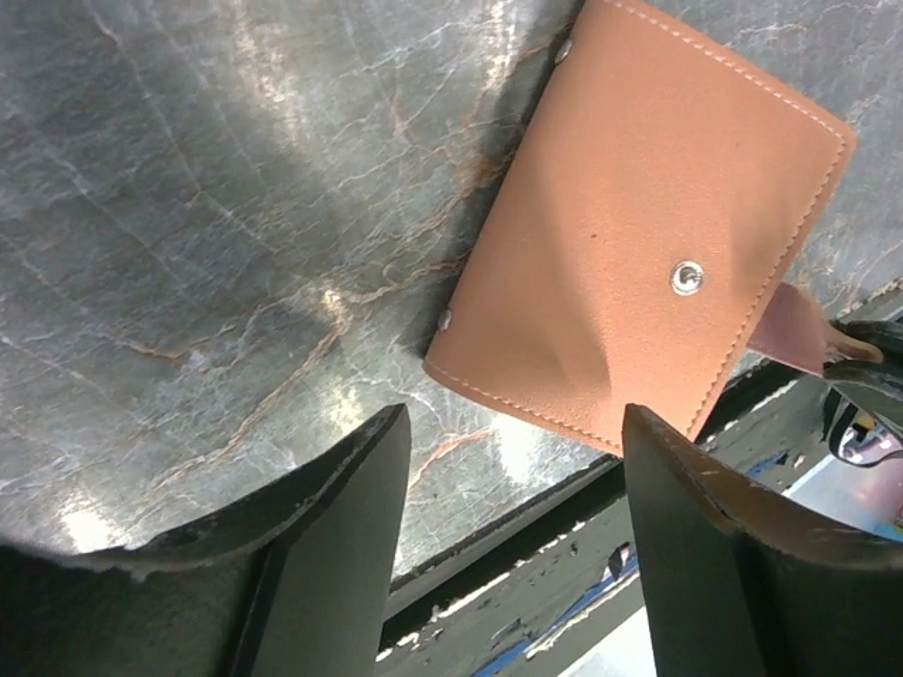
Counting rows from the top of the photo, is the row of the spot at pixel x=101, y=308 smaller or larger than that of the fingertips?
Smaller.
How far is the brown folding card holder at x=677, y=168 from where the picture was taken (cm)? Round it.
15 cm.
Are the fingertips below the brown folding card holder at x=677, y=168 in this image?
Yes.
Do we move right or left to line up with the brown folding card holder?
Right.
